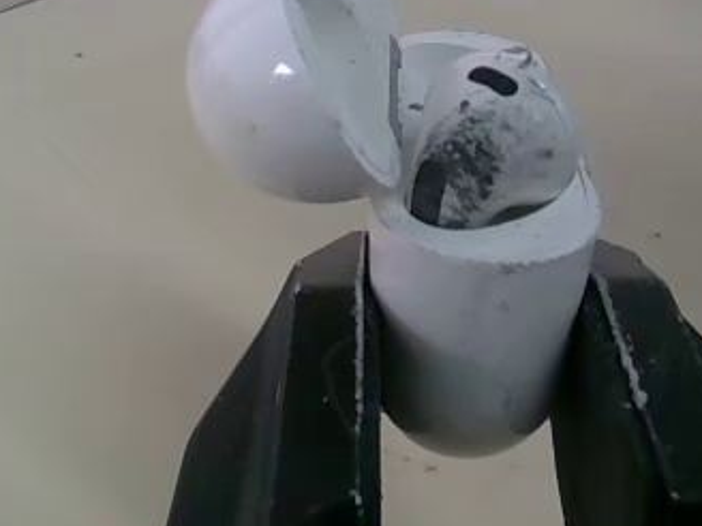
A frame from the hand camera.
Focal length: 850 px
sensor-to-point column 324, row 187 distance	6.6 centimetres
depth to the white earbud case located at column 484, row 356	7.2 centimetres
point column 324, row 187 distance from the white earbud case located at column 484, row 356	2.1 centimetres
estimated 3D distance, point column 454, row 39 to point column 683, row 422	4.1 centimetres
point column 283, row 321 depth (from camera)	7.4 centimetres
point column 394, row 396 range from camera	8.1 centimetres
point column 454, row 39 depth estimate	8.1 centimetres
